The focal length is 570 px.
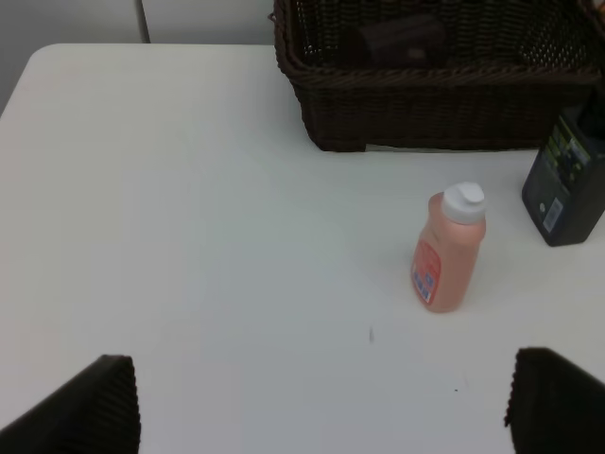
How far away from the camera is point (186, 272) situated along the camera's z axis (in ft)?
1.519

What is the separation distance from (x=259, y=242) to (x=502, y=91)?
0.795 ft

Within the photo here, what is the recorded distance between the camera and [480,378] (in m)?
0.407

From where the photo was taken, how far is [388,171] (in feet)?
1.782

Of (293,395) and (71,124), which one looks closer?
(293,395)

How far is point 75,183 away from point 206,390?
24.3 cm

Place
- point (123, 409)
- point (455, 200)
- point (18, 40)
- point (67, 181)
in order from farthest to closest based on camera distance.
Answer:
1. point (18, 40)
2. point (67, 181)
3. point (455, 200)
4. point (123, 409)

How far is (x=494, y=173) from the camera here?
21.41 inches

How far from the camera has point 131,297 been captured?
1.465ft

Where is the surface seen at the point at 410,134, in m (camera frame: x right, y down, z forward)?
(0.102, -0.084, 0.542)

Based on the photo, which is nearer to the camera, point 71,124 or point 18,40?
point 71,124

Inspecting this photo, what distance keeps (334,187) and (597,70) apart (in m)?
0.238

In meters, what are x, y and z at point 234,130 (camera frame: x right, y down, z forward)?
(-0.068, -0.094, 0.579)

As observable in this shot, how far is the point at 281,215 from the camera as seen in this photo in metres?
0.505

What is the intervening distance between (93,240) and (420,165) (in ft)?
0.992

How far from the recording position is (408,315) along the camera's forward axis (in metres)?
0.440

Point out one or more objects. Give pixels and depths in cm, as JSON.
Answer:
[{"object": "dark bottle", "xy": [567, 184], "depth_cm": 44.6}, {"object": "pink bottle", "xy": [449, 250], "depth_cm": 38.9}]

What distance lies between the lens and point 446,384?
403 mm
